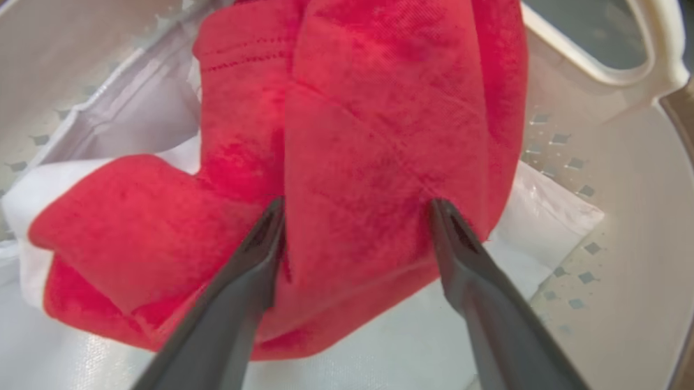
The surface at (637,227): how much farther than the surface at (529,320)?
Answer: approximately 49 mm
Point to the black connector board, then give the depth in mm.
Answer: can't see any black connector board
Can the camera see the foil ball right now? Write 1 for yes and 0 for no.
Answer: 0
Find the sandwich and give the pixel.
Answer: sandwich not found
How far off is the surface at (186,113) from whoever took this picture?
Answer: approximately 176 mm
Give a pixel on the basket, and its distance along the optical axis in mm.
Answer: (638,194), 117 mm
